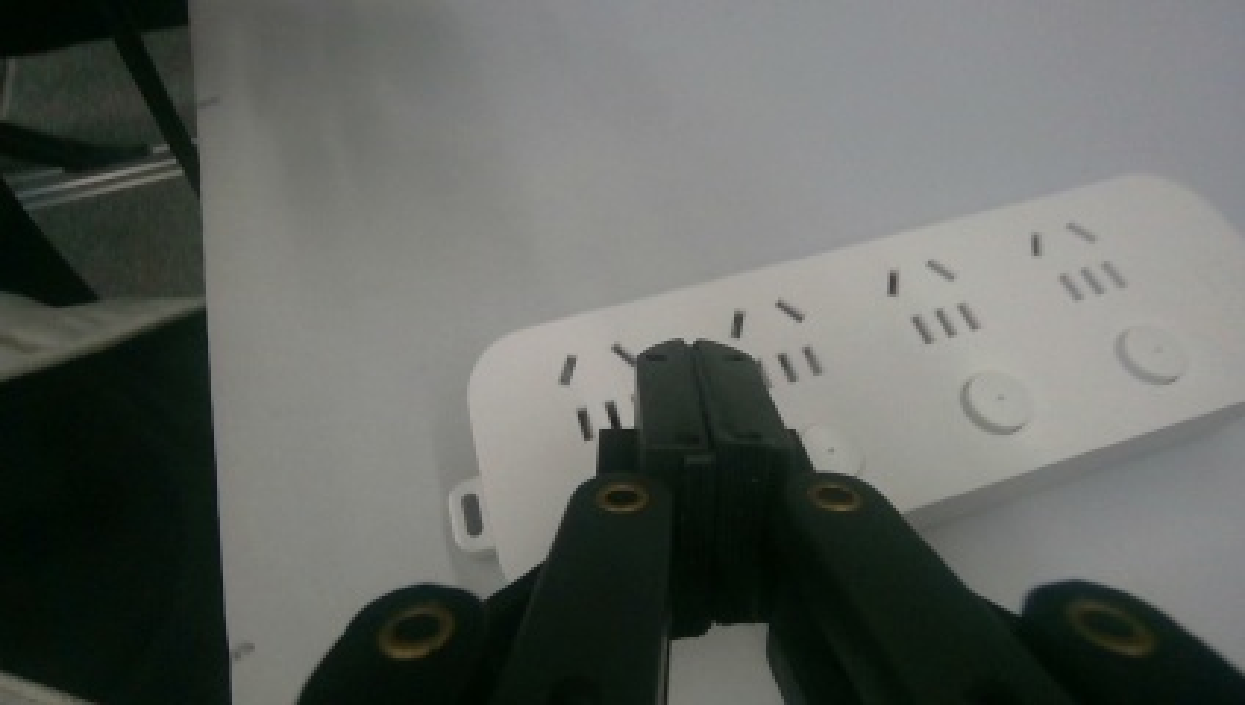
Does the button @ (996, 400) measure less than 2.8 cm from side to side? Write 1 for yes and 0 for no.
1

